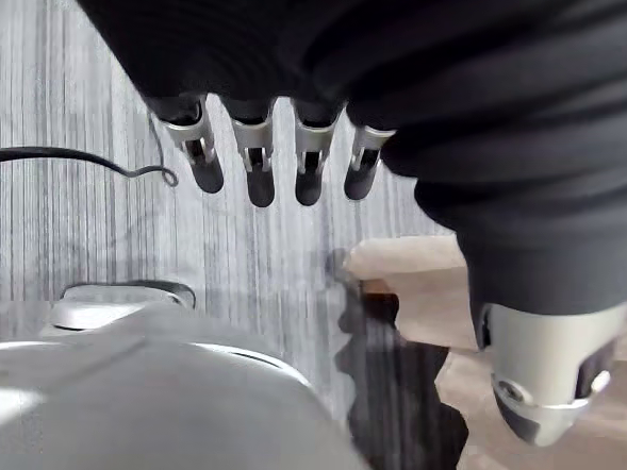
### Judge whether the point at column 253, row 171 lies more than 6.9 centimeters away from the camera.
Yes.

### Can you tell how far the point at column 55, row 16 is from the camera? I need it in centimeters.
57.5 centimeters.

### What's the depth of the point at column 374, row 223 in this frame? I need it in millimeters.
Somewhere near 671 millimeters.

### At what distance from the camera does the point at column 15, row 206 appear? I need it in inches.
Roughly 21.3 inches from the viewpoint.

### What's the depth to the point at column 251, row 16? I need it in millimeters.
Around 64 millimeters.

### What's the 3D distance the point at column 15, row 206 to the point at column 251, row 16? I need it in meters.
My estimate is 0.673 meters.

